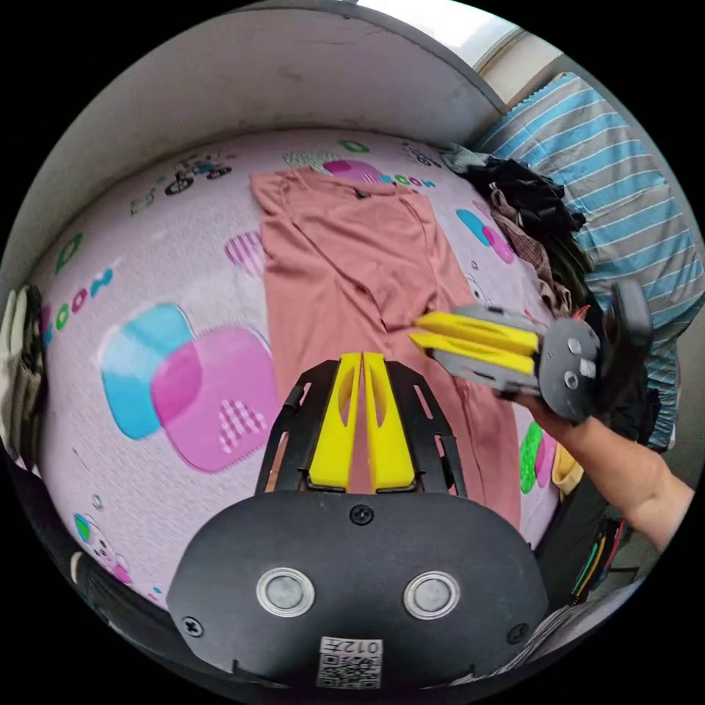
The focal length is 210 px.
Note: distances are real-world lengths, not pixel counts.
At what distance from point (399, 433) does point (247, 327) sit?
0.529 feet

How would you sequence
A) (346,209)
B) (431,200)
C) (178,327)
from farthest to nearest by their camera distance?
(431,200) > (346,209) > (178,327)

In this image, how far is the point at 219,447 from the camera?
0.140m

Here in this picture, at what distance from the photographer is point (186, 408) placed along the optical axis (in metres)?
0.138

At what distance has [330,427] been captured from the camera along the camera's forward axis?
3.07 inches

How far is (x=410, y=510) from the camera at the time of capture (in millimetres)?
47

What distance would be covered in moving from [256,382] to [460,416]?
0.222m

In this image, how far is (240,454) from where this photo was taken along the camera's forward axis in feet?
0.474

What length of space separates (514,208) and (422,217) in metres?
0.407

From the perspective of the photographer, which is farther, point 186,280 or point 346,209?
point 346,209

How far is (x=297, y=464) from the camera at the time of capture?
64 mm

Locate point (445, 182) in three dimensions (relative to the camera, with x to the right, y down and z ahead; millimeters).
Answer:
(249, -483, 411)

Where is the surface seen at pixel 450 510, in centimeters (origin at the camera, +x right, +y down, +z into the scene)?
(2.7, 4.4, 4.5)

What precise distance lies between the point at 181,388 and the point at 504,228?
758mm

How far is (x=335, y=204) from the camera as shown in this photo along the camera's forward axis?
237 millimetres

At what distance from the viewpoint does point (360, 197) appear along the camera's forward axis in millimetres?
263

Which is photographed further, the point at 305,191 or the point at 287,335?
the point at 305,191

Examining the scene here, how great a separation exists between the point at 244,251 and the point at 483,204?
0.703m

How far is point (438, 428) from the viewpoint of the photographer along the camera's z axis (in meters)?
0.077

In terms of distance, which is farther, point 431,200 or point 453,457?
point 431,200

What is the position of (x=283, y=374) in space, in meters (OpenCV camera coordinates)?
(-0.060, 0.014, 0.167)

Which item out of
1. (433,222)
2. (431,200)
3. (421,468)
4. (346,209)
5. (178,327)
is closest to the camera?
(421,468)

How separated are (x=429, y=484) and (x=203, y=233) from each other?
0.303 meters
